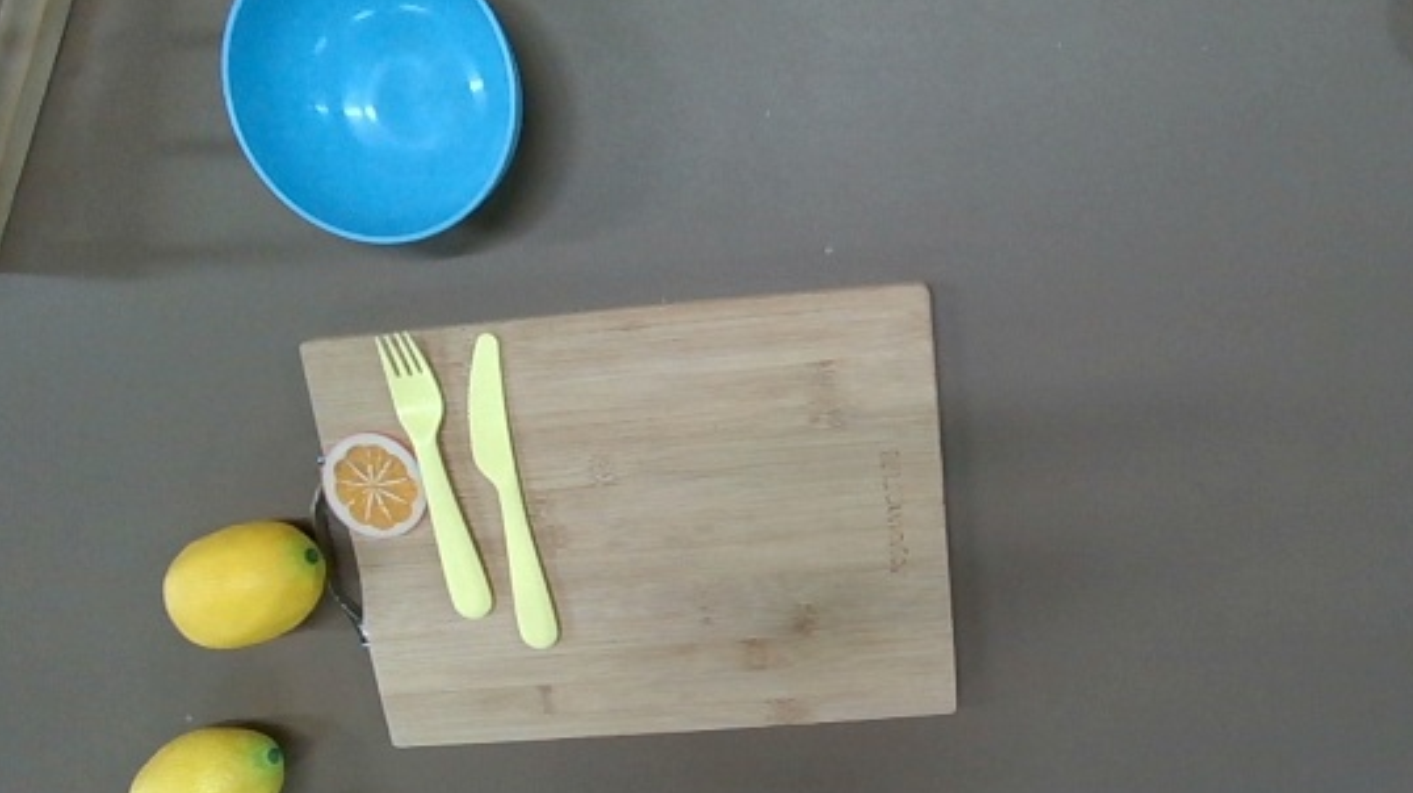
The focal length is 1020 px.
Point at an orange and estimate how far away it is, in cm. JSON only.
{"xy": [374, 476], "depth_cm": 54.5}
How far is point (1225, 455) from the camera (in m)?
0.54
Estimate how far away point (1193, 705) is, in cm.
57.7
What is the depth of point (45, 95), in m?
0.52
